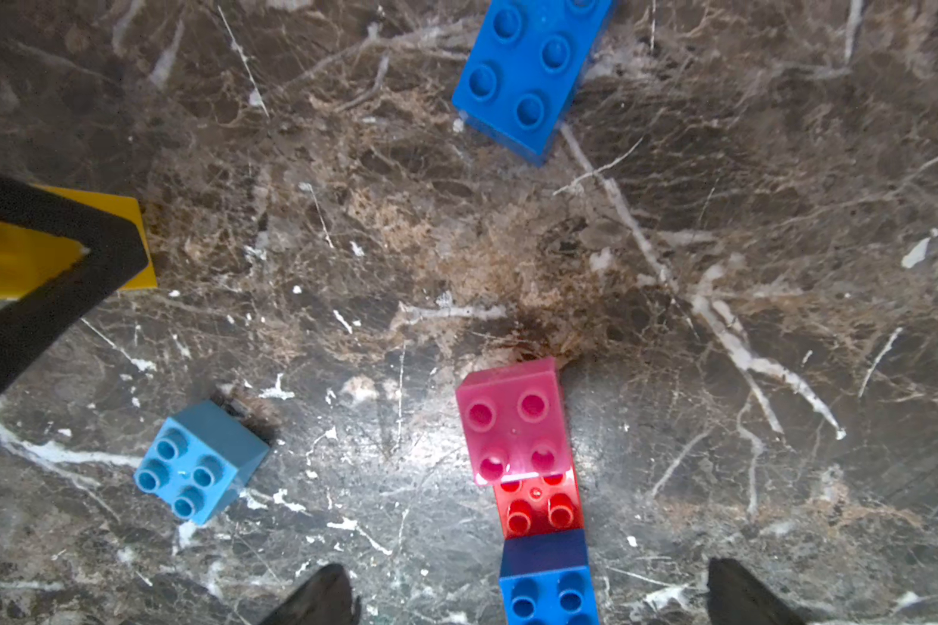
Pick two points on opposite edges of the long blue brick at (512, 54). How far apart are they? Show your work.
Physical size ≈ 3.3 cm
Edges: (477, 38), (576, 83)
Apparent size = √((576 - 477)² + (83 - 38)²) = 109 px
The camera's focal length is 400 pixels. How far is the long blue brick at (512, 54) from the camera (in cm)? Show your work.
Depth = focal length × physical size / apparent size = 400 × 3.3 / 109 = 12.1 cm
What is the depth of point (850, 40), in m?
0.132
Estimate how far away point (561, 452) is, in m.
0.126
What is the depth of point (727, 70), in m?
0.136
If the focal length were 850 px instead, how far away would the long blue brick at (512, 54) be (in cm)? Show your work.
Depth = focal length × physical size / apparent size = 850 × 3.3 / 109 = 25.7 cm
